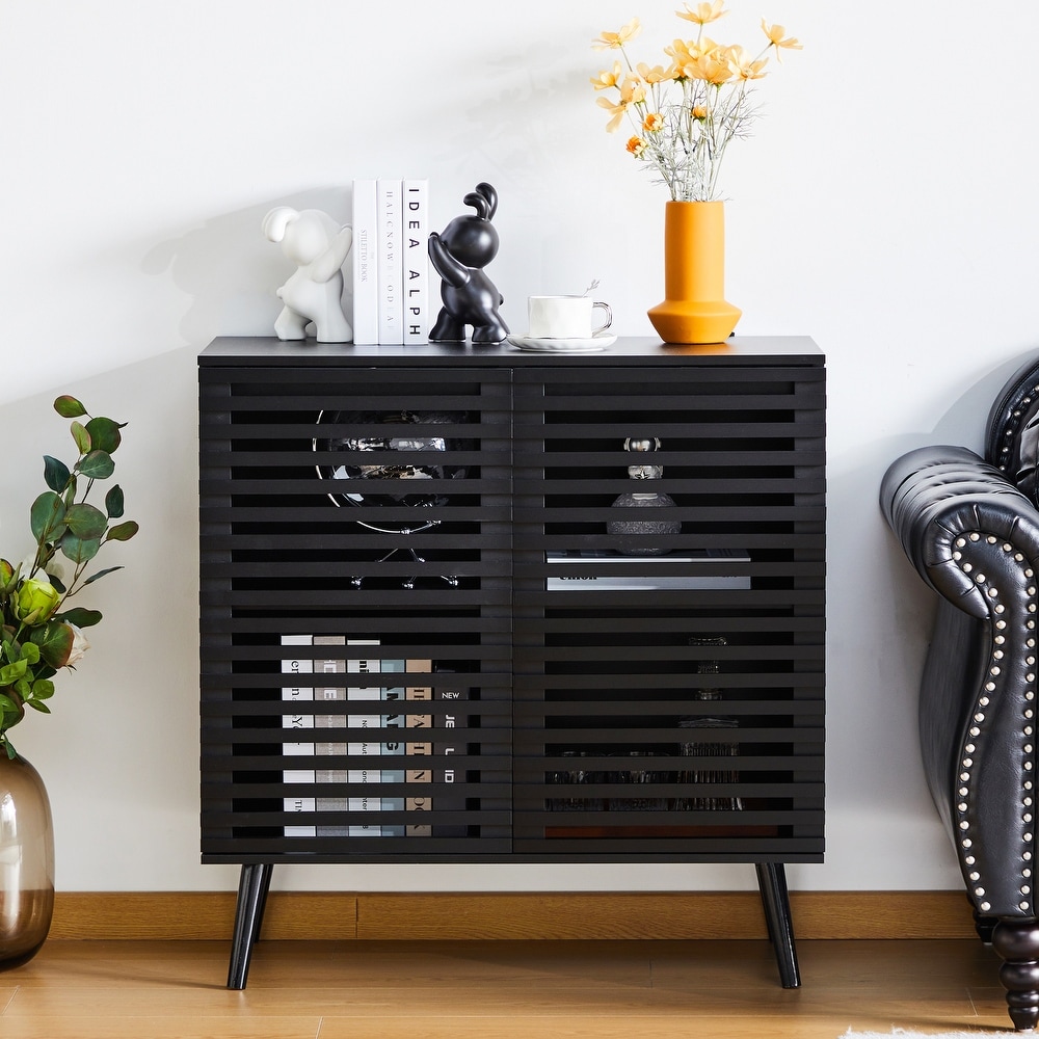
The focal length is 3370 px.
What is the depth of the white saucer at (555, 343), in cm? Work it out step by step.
Endpoints: (508, 343), (617, 340)
Real size ≈ 14.0 cm
Size in the image = √((617 − 508)² + (343 − 340)²) = 109 px
Distance from the camera = focal length × real size ÷ size in the image = 3370 × 14.0 ÷ 109 = 432.8 cm
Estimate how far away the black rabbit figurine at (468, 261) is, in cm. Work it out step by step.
Endpoints: (478, 183), (480, 343)
Real size ≈ 20.9 cm
Size in the image = √((480 − 478)² + (343 − 183)²) = 160 px
Distance from the camera = focal length × real size ÷ size in the image = 3370 × 20.9 ÷ 160 = 440.2 cm
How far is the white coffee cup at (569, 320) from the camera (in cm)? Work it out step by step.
Endpoints: (528, 317), (611, 317)
Real size ≈ 10.7 cm
Size in the image = 611 − 528 = 83 px
Distance from the camera = focal length × real size ÷ size in the image = 3370 × 10.7 ÷ 83 = 434.4 cm
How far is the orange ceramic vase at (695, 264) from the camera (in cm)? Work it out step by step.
Endpoints: (695, 202), (694, 345)
Real size ≈ 18.6 cm
Size in the image = √((695 − 694)² + (345 − 202)²) = 143 px
Distance from the camera = focal length × real size ÷ size in the image = 3370 × 18.6 ÷ 143 = 438.3 cm
